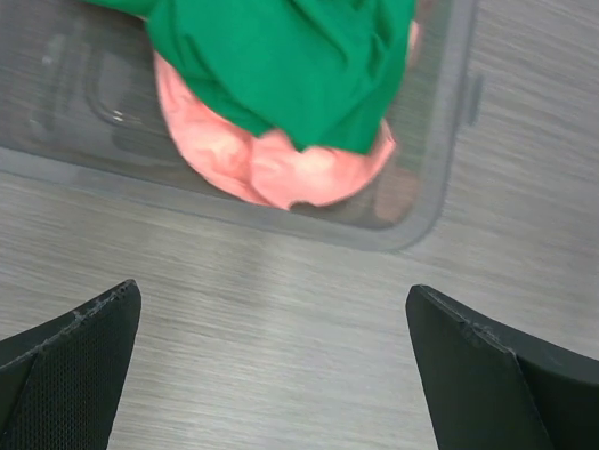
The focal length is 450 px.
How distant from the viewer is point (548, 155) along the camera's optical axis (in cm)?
41.6

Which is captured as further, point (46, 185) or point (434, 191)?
point (434, 191)

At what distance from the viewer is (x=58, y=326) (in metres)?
0.103

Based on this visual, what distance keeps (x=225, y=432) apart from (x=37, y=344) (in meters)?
0.272

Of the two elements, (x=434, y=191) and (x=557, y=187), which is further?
(x=557, y=187)

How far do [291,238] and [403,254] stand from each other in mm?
96

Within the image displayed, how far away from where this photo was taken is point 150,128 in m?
0.333

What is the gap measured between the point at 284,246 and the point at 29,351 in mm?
268

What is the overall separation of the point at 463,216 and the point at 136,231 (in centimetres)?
27.0

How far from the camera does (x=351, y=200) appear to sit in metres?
0.367

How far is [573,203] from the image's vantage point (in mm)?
418

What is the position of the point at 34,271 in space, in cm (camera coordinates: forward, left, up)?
(30.8, 18.7, -3.3)

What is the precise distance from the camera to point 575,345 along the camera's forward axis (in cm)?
40.7

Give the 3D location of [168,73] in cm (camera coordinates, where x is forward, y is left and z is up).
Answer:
(32.0, 9.4, 10.8)

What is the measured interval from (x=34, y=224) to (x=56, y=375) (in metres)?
0.260

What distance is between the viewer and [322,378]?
35.0 cm

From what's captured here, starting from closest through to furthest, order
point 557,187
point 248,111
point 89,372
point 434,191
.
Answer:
point 89,372, point 248,111, point 434,191, point 557,187

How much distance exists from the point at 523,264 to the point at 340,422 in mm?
212

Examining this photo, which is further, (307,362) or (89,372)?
(307,362)

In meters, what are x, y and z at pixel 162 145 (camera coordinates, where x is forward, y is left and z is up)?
(0.335, 0.103, 0.059)

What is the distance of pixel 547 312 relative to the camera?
0.403 meters

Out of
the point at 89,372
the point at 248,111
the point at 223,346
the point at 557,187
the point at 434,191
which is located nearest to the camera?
the point at 89,372

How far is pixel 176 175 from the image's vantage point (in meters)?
0.336
